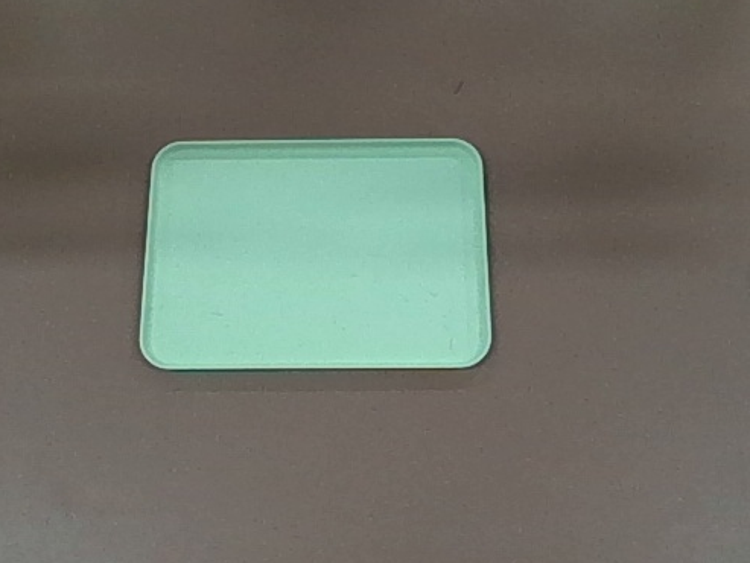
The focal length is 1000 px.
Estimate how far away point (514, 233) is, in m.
1.136
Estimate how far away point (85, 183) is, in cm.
117.2
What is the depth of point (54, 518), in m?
1.038
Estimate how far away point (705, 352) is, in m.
1.085
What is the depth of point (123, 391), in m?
1.084
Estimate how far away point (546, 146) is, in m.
1.174
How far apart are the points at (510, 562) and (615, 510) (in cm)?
12.1
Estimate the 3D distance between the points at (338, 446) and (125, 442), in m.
0.226
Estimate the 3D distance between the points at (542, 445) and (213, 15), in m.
0.643
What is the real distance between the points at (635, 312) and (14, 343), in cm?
68.4
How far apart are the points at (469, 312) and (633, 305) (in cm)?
18.1
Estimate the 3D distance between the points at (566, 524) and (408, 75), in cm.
54.0
